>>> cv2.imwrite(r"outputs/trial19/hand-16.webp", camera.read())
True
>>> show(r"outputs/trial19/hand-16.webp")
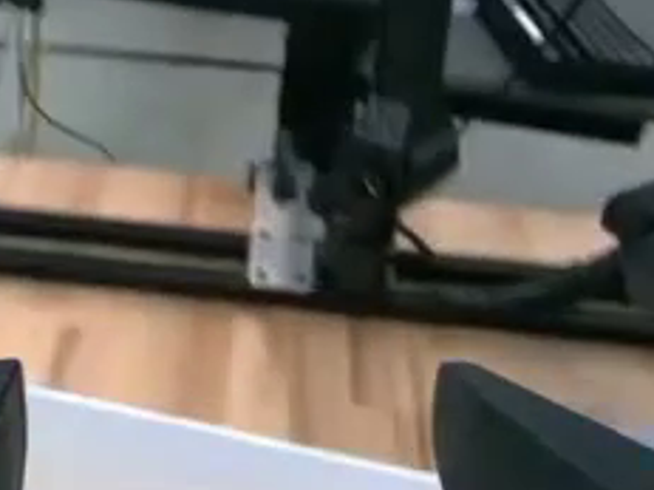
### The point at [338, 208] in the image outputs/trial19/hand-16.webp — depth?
around 696 mm

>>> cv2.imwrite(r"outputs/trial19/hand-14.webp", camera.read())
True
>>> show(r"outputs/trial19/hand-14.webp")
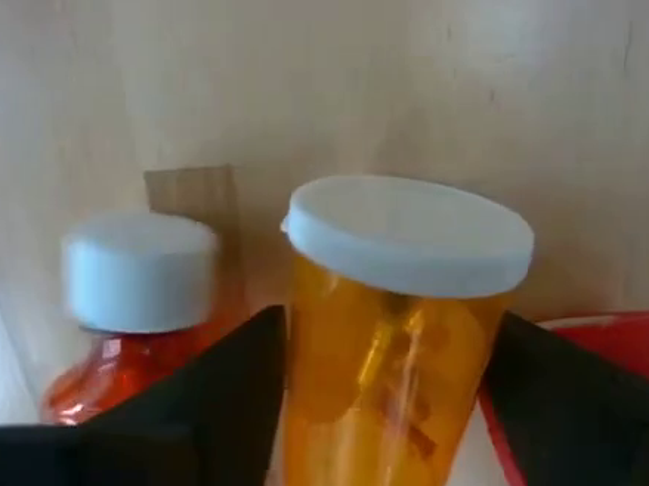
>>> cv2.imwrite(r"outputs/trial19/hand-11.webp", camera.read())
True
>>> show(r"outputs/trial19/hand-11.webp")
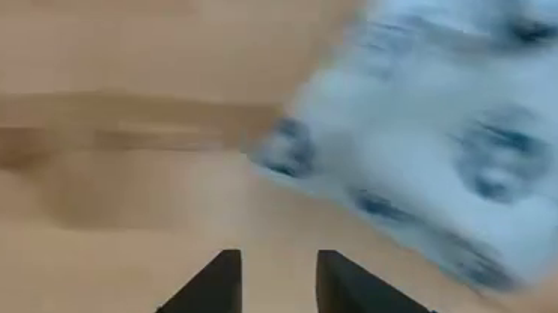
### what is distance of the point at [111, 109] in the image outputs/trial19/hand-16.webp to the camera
around 2604 mm

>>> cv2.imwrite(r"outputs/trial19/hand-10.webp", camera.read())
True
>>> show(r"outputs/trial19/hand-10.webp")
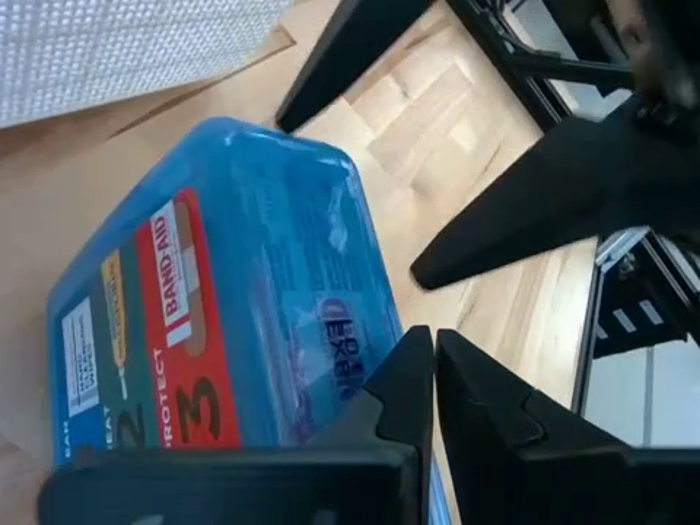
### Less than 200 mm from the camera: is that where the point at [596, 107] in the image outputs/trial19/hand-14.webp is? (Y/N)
Y

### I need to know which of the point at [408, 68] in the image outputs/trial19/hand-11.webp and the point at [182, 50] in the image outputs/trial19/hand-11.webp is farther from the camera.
the point at [182, 50] in the image outputs/trial19/hand-11.webp

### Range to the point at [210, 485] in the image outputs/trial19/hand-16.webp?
around 357 mm

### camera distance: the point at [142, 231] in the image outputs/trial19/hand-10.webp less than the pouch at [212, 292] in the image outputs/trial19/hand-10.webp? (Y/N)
N

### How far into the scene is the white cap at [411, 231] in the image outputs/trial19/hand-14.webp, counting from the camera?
around 88 mm

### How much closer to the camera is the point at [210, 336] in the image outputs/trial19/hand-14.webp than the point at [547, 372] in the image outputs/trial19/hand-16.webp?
618 mm

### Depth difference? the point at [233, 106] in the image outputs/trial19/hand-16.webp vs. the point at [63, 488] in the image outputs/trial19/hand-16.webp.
around 2328 mm

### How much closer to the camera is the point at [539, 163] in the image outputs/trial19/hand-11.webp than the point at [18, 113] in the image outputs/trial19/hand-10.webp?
24 mm

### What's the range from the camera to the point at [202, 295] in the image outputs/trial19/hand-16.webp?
around 740 mm

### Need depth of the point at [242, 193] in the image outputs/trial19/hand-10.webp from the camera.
around 97 mm

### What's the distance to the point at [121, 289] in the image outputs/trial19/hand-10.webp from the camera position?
around 126 mm

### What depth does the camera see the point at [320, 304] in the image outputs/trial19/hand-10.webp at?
around 100 mm

